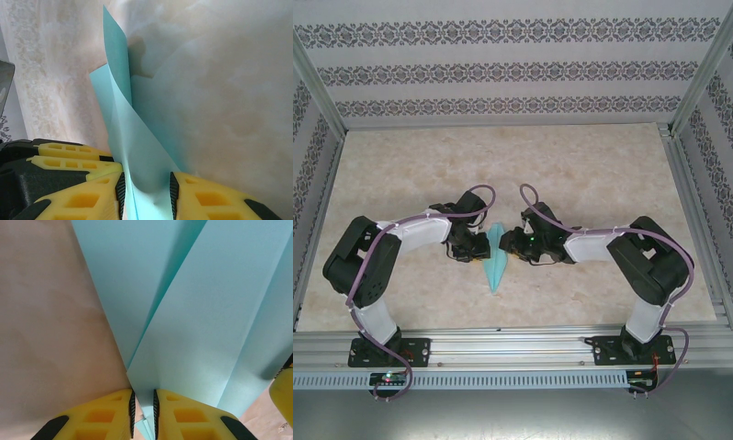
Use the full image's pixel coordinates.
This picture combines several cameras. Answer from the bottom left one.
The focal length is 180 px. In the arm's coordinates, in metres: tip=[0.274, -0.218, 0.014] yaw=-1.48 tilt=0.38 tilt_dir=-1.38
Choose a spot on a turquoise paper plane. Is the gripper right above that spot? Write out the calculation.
Turquoise paper plane: pixel (206, 312)
Spot straight below the gripper: (144, 397)
Gap right in the image: about 0.028 m
Gap up in the image: about 0.045 m
Image right, in the arm's axes = (cos(yaw), sin(yaw)) = (cos(-1.48), sin(-1.48)) = (0.091, -0.996)
Image up, in the arm's axes = (-sin(yaw), cos(yaw)) = (0.996, 0.091)
Move = gap right * image right + gap up * image up = 0.028 * (0.091, -0.996) + 0.045 * (0.996, 0.091) = (0.047, -0.024) m
Target = tip + move = (0.274, -0.218) + (0.047, -0.024) = (0.321, -0.242) m
Distance to move = sqrt(0.047^2 + (-0.024)^2) = 0.053 m
Lined up (within 0.02 m)? 0.053 >= 0.02, so no
